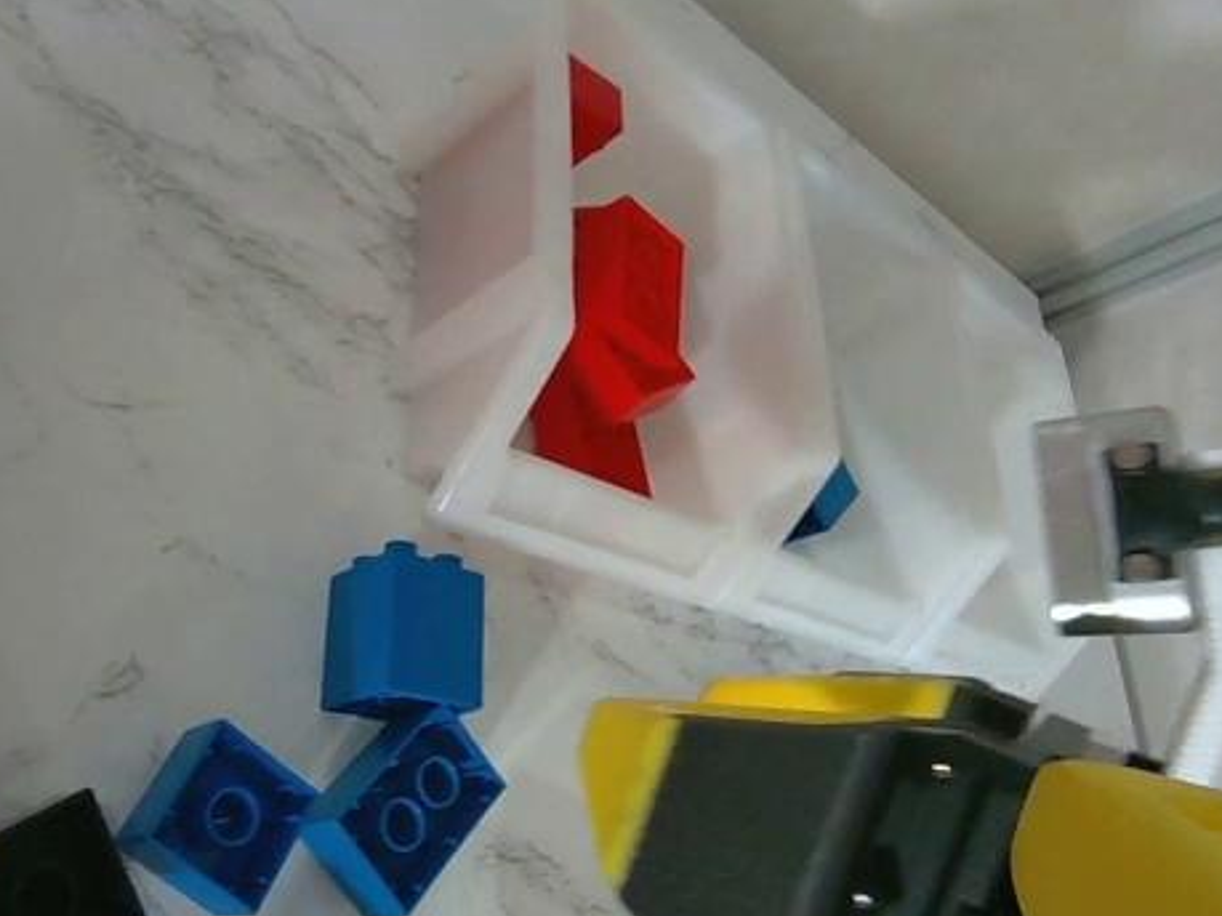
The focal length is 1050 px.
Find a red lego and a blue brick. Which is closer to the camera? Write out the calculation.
Red lego: pixel (595, 97), depth ≈ 34.3 cm
Blue brick: pixel (214, 824), depth ≈ 23.4 cm
Compare the depths: 23.4 < 34.3
Closer: blue brick
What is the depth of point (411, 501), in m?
0.326
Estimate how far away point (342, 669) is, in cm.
27.8
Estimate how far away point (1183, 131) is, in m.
0.676
